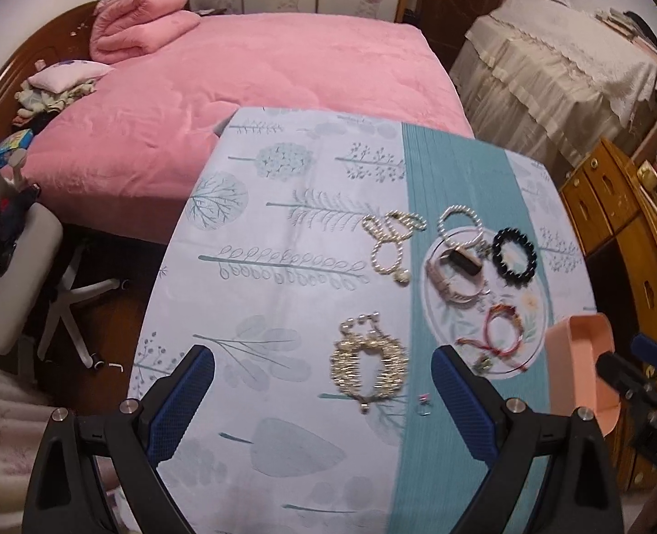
The spot at pixel column 218, row 200 and the tablecloth @ column 249, row 297 differ in depth, and the closer of them is the tablecloth @ column 249, row 297.
In the depth comparison of the spot at pixel column 558, row 300 and the spot at pixel column 265, row 57, the closer one is the spot at pixel column 558, row 300.
From where the picture was taken, the spot at pixel column 225, row 278 is about twelve inches away.
From the camera's viewpoint, the farther of the spot at pixel column 366, row 243 and the spot at pixel column 380, row 38 is the spot at pixel column 380, row 38.
The segment joining the tablecloth @ column 249, row 297 and the spot at pixel column 380, row 38 has a length of fifty-nine inches.
